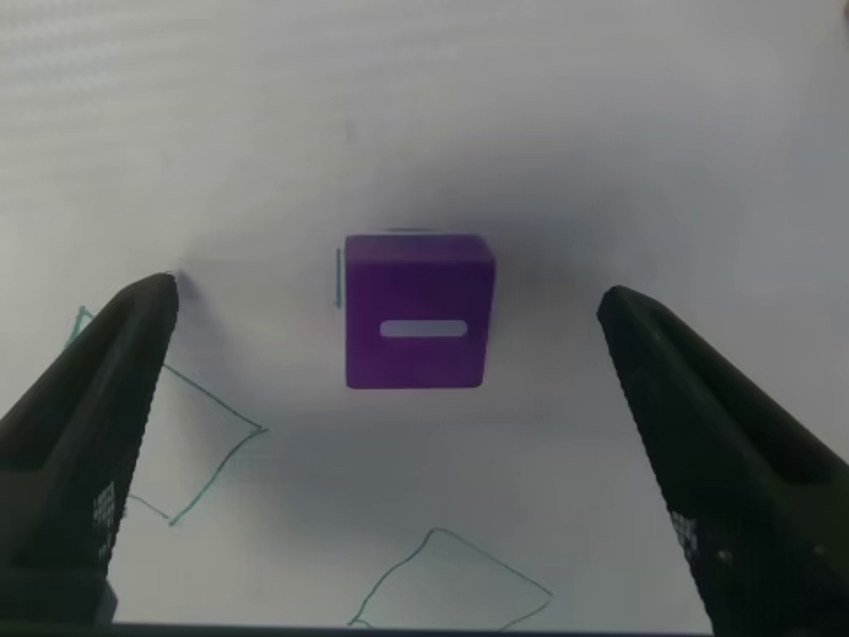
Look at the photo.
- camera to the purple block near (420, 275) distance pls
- Its depth is about 0.111 m.
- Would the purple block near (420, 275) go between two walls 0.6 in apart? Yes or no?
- No.
